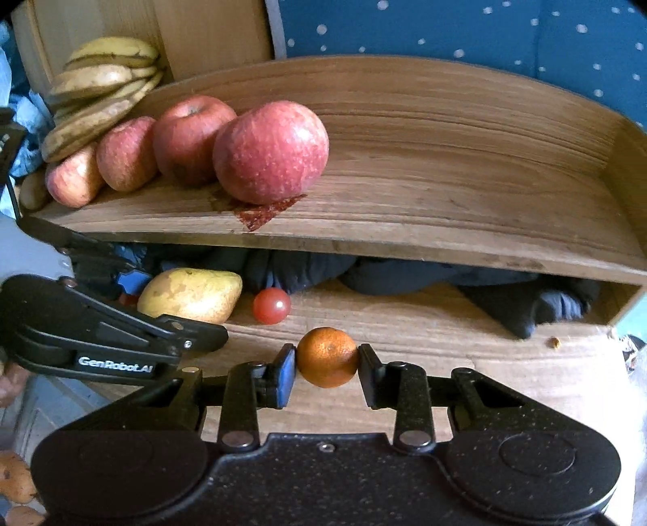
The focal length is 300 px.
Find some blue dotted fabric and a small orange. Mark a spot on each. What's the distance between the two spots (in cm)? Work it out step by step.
Blue dotted fabric: pixel (416, 28), depth ≈ 14.3 cm
Small orange: pixel (326, 353), depth ≈ 12.9 cm
Gap across the image ≈ 20.8 cm
Depth gap = 14.3 − 12.9 = 1.4 cm
Straight-line distance = √(gap across the image² + depth gap²) = √(20.8² + 1.4²) = 20.8 cm
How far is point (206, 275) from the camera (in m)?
0.18
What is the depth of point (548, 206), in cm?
15.4
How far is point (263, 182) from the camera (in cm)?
15.0
